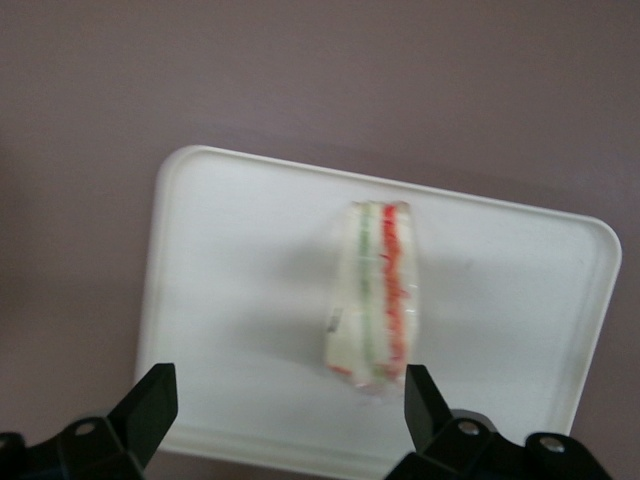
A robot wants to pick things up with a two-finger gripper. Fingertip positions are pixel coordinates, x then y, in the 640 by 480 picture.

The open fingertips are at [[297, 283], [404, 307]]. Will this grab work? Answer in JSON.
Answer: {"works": false, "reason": "finger_hits_object"}

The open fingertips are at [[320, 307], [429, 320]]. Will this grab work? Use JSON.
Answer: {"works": true}

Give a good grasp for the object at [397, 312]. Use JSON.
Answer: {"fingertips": [[323, 304], [426, 319]]}

